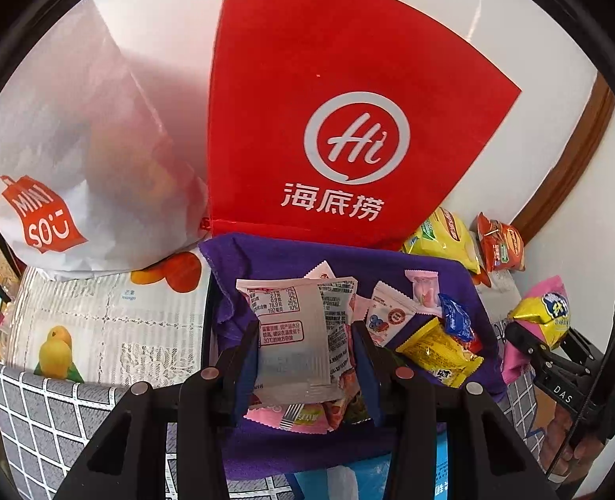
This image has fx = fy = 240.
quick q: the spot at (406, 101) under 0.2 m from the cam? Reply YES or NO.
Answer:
YES
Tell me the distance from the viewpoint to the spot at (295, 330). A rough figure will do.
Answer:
around 0.10 m
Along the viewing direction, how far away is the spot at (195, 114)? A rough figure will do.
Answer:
around 0.21 m
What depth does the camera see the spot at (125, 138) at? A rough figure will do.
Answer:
around 0.12 m
